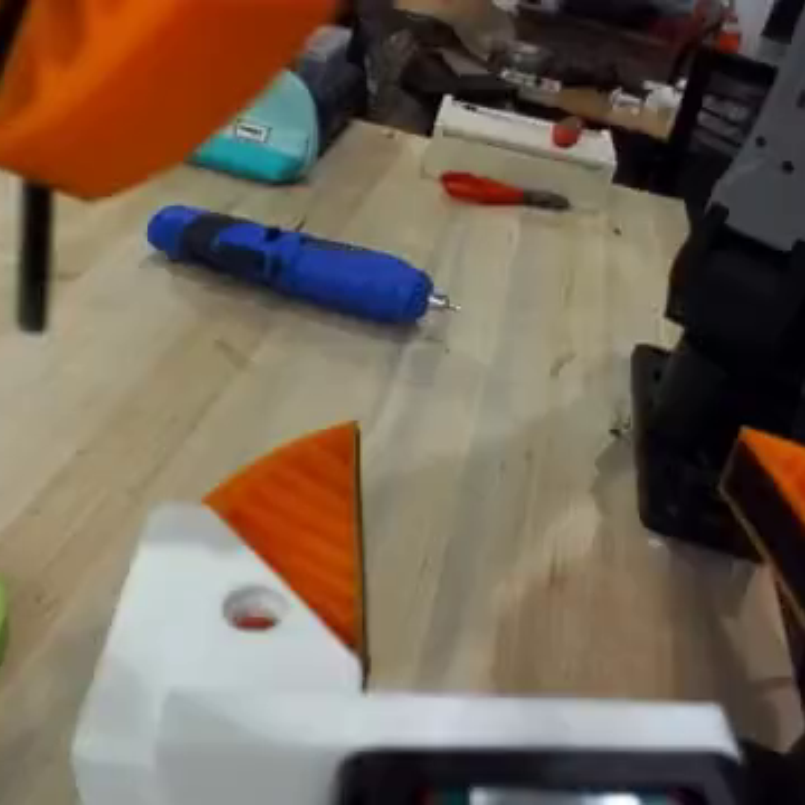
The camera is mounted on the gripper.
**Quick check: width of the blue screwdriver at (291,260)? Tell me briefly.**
That'd be about 47 millimetres.

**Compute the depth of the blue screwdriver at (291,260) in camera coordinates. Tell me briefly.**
558 millimetres, roughly.

